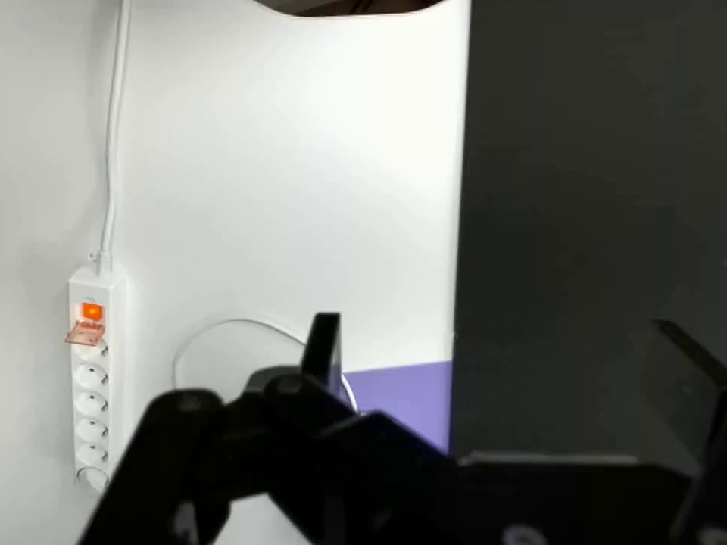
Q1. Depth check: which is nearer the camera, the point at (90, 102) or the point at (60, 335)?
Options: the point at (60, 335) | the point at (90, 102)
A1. the point at (90, 102)

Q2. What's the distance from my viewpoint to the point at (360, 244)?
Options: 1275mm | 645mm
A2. 645mm

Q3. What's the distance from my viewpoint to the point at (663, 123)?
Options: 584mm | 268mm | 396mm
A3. 584mm

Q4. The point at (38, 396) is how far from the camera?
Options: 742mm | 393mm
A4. 742mm

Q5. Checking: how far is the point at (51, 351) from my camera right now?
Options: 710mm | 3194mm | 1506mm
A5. 710mm

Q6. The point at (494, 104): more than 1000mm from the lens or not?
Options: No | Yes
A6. No

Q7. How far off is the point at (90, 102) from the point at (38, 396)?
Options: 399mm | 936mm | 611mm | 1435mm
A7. 399mm

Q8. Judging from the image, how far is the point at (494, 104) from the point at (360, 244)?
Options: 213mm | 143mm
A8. 213mm

